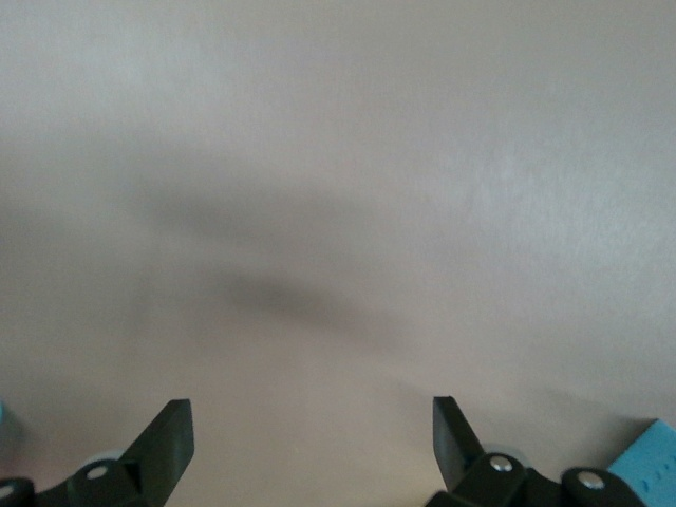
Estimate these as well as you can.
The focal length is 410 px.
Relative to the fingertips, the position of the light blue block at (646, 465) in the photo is lower.
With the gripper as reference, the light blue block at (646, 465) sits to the right.
